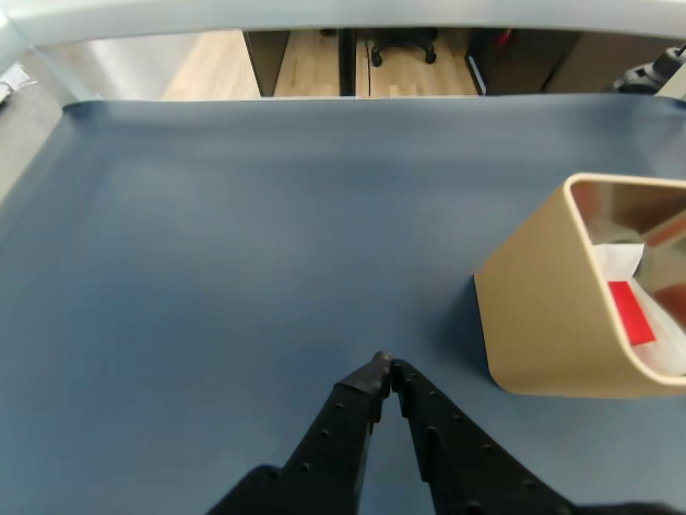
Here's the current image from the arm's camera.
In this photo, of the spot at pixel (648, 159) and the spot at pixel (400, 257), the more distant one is the spot at pixel (648, 159).
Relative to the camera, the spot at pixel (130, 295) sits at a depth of 25.1 centimeters.
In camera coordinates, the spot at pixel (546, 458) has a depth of 18.8 centimeters.
